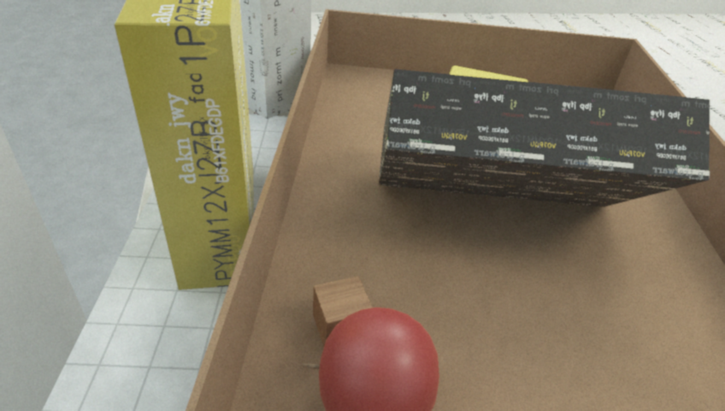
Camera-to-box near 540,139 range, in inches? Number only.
14.1
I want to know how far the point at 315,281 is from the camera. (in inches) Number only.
16.0
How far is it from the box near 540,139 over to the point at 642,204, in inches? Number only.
8.8
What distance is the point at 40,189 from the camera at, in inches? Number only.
68.9
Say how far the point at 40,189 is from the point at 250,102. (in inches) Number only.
59.1
